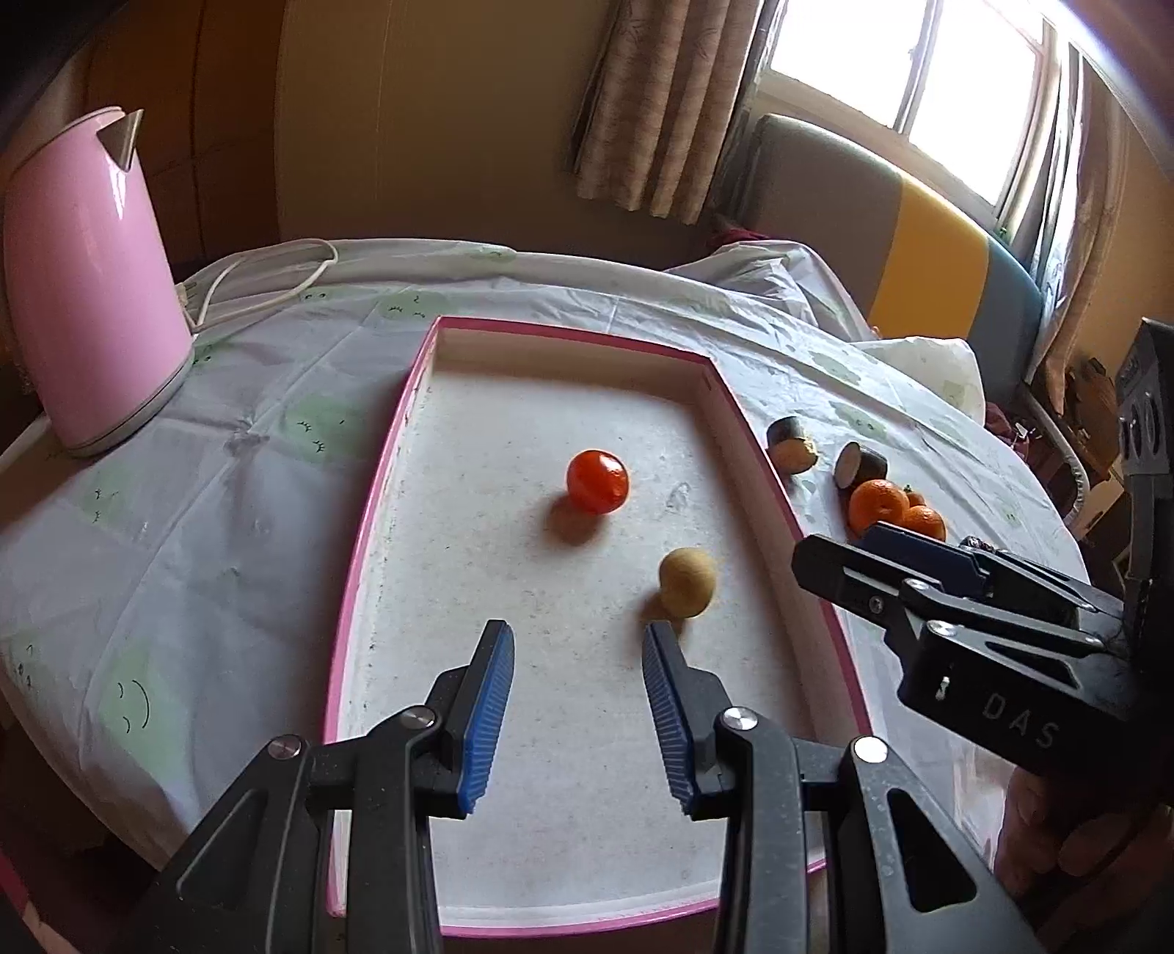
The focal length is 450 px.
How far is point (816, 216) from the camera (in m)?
0.780
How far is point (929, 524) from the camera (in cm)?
22.7
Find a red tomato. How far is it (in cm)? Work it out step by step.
Position in the image: (596, 478)
Edges: (598, 450), (598, 514)
Span in pixels = 514 − 450 = 64 px
Real span ≈ 2.9 cm
Depth = focal length × real span / span in pixels = 450 × 2.9 / 64 = 20.4 cm
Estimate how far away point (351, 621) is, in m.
0.132
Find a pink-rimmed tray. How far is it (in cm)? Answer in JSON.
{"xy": [577, 839], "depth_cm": 12.1}
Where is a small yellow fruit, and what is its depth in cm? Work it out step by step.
Position in the image: (687, 571)
Edges: (687, 547), (687, 616)
Span in pixels = 616 − 547 = 69 px
Real span ≈ 2.8 cm
Depth = focal length × real span / span in pixels = 450 × 2.8 / 69 = 18.3 cm
